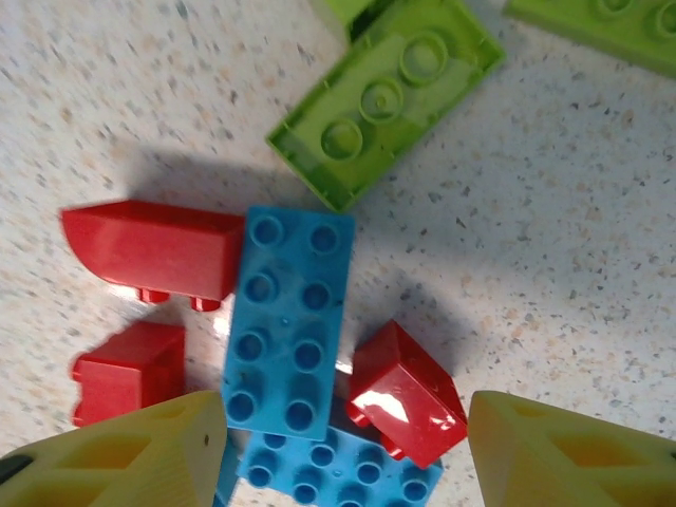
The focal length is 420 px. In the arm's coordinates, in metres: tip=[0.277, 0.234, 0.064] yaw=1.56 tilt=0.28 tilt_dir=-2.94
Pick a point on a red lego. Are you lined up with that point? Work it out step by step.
Red lego: pixel (402, 393)
Where the gripper would land: (354, 327)
Error right in the image ≈ 0.015 m
Error up in the image ≈ -0.008 m
Image right, in the arm's axes = (cos(yaw), sin(yaw)) = (cos(1.56), sin(1.56)) = (0.011, 1.000)
Image up, in the arm's axes = (-sin(yaw), cos(yaw)) = (-1.000, 0.011)
Move = error right × image right + error up × image up = 0.015 × (0.011, 1.000) + (-0.008) × (-1.000, 0.011) = (0.008, 0.015) m
Target = tip + move = (0.277, 0.234) + (0.008, 0.015) = (0.285, 0.249) m
Length of the move = √(0.008² + 0.015²) = 0.017 m
Lined up (within 0.02 m)? 0.017 < 0.02, so yes
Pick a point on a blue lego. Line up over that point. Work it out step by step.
Blue lego: pixel (287, 316)
Where the gripper would land: (354, 327)
Error right in the image ≈ -0.017 m
Error up in the image ≈ 0.014 m
Image right, in the arm's axes = (cos(yaw), sin(yaw)) = (cos(1.56), sin(1.56)) = (0.011, 1.000)
Image up, in the arm's axes = (-sin(yaw), cos(yaw)) = (-1.000, 0.011)
Move = error right × image right + error up × image up = -0.017 × (0.011, 1.000) + 0.014 × (-1.000, 0.011) = (-0.014, -0.017) m
Target = tip + move = (0.277, 0.234) + (-0.014, -0.017) = (0.263, 0.217) m
Length of the move = √((-0.014)² + (-0.017)²) = 0.022 m
Lined up to begin with (within 0.02 m)? 0.022 ≥ 0.02, so no
